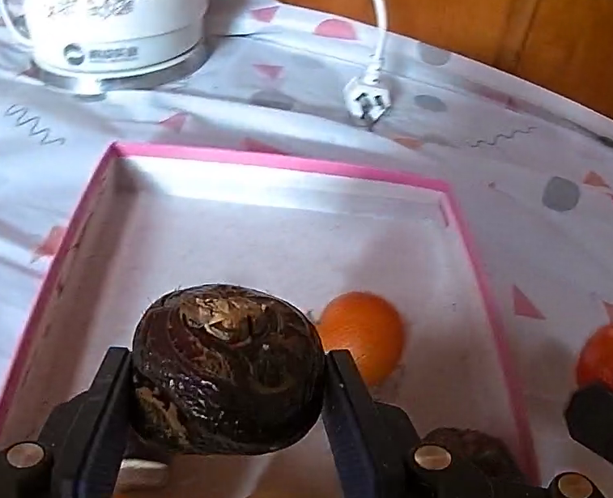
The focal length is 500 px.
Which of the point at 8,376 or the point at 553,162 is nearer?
the point at 8,376

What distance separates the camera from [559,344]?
24.4 centimetres

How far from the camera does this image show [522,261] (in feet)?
0.925

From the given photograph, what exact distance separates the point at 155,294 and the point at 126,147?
83 mm

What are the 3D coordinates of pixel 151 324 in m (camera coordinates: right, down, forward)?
(-0.034, 0.017, 0.106)

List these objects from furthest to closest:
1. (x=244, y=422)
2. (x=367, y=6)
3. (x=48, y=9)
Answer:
(x=367, y=6)
(x=48, y=9)
(x=244, y=422)

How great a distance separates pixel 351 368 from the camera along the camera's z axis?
4.22 inches

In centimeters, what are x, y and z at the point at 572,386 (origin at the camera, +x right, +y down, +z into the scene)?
(14.1, 7.1, 22.5)

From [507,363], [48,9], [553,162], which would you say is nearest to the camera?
[507,363]

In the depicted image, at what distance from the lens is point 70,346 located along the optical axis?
18.4 centimetres

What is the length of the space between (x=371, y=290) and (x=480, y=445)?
3.81 inches

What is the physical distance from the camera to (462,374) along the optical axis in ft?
0.700

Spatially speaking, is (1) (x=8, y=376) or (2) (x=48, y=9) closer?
(1) (x=8, y=376)

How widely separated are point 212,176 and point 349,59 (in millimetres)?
222

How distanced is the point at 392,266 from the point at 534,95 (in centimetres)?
28.8

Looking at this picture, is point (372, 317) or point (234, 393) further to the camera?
point (372, 317)

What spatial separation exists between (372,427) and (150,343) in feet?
0.165

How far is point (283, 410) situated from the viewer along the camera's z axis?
0.327 feet

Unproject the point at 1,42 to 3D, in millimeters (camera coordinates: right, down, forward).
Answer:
(-276, -192, 366)

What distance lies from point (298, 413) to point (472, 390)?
13.3 cm

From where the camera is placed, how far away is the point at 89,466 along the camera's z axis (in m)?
0.072

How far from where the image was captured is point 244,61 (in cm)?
38.7

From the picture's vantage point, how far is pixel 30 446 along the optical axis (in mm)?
71
